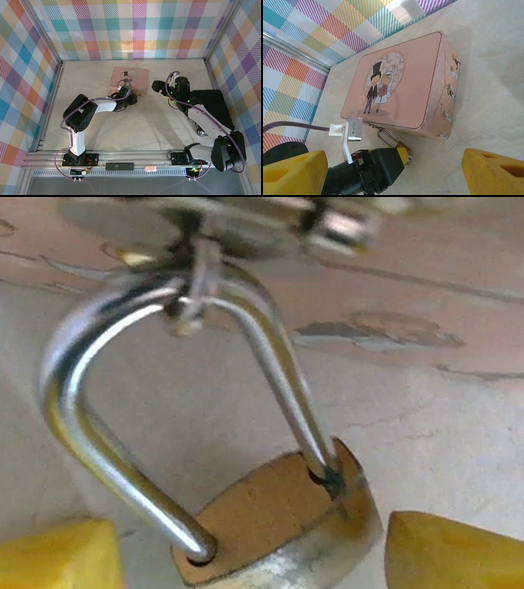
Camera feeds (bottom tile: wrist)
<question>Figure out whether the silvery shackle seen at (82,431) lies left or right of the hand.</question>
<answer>Left.</answer>
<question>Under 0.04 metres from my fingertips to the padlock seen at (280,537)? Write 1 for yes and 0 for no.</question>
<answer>1</answer>
